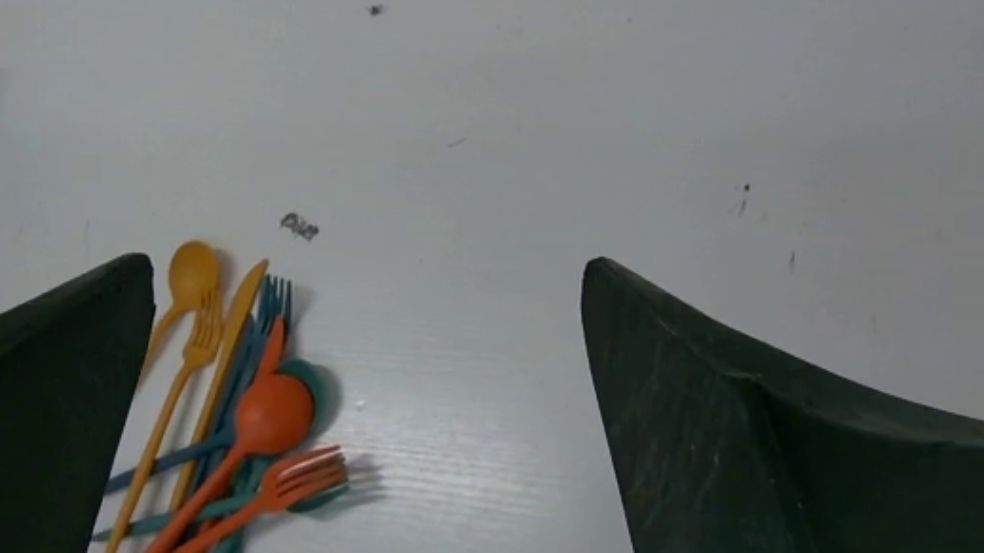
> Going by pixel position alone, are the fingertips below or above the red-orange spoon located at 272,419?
above
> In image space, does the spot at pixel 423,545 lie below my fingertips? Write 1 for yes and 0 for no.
1
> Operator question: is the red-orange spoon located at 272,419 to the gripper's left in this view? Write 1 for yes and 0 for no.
1
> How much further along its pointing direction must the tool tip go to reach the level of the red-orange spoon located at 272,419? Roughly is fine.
8 centimetres
